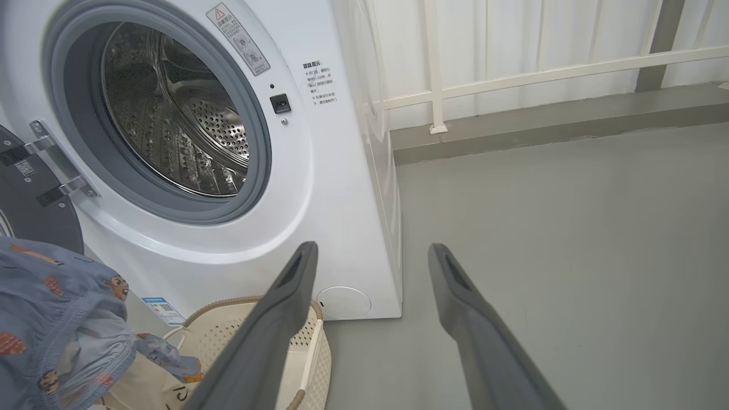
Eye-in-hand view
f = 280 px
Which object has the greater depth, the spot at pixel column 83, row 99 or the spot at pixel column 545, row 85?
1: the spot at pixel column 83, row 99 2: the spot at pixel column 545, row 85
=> 2: the spot at pixel column 545, row 85
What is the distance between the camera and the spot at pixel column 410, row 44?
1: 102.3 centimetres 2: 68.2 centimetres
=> 1: 102.3 centimetres
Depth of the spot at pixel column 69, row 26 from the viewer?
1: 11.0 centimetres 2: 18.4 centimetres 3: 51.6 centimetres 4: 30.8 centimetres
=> 4: 30.8 centimetres
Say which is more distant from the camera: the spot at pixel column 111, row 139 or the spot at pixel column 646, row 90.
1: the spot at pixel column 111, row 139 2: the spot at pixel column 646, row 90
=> 2: the spot at pixel column 646, row 90
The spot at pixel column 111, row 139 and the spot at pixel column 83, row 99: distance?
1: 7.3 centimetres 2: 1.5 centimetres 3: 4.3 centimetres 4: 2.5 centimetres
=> 1: 7.3 centimetres
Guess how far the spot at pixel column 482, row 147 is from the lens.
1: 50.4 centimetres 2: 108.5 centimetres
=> 2: 108.5 centimetres
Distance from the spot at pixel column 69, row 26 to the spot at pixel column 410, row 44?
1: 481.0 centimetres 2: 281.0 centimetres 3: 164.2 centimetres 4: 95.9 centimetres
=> 4: 95.9 centimetres
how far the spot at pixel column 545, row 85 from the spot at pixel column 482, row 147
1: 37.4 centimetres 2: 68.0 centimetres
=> 1: 37.4 centimetres
